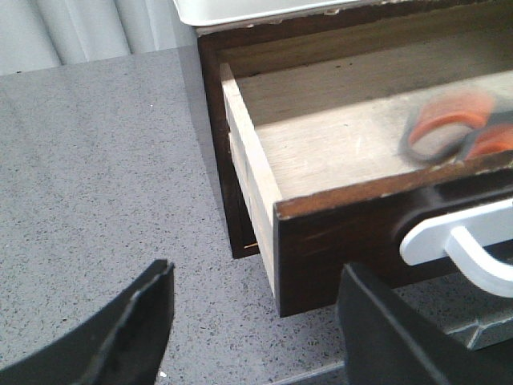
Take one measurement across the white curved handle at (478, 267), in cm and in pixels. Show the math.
Real span ≈ 1.4 cm
Edge pixels: (468, 279), (489, 254)
Apparent span = sqrt((489 - 468)^2 + (279 - 254)^2) = 33 px
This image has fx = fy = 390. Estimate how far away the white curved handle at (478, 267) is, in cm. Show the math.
Distance = focal length * real span / apparent span = 390 * 1.4 / 33 = 16.5 cm
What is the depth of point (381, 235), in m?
0.17
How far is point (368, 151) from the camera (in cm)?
28.6
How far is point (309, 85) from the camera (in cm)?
30.0
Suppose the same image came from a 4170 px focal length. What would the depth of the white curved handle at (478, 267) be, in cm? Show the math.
Distance = focal length * real span / apparent span = 4170 * 1.4 / 33 = 176.9 cm
